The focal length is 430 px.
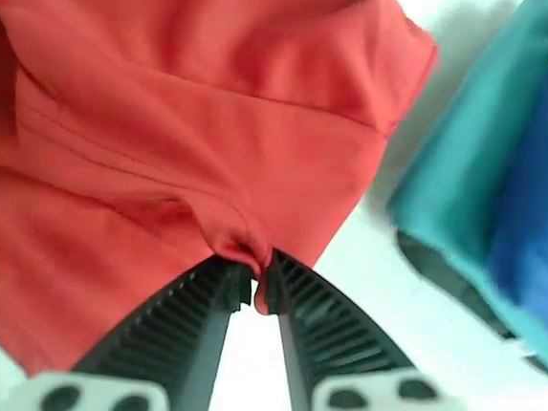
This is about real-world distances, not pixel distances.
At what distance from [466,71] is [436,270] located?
10.5 cm

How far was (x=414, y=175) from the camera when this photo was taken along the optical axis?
168mm

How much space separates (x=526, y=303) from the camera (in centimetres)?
13.3

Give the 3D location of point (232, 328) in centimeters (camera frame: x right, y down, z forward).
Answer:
(-2.0, 5.9, 21.0)

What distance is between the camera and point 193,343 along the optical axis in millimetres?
92

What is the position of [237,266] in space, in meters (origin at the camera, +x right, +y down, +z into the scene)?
(-0.010, 0.018, 0.125)

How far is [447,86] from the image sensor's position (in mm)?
216

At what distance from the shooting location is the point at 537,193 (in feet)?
0.478

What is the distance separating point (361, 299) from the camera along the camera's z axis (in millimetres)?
222

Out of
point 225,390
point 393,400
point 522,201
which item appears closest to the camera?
point 393,400

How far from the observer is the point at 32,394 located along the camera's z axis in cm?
7.2

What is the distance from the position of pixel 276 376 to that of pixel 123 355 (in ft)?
0.476

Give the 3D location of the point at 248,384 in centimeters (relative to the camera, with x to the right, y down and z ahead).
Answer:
(-1.3, 8.8, 21.5)

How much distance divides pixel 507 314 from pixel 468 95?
9.6 cm

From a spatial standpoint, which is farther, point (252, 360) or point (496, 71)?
point (252, 360)

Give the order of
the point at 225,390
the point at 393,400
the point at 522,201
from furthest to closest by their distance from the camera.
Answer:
the point at 225,390, the point at 522,201, the point at 393,400

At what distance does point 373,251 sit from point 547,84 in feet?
0.343

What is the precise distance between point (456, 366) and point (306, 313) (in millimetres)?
176

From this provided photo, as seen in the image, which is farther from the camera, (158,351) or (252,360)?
(252,360)

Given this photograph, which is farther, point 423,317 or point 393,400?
point 423,317

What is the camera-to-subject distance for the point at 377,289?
22.3 cm

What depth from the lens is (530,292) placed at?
0.133 meters

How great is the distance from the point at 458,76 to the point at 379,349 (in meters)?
0.175
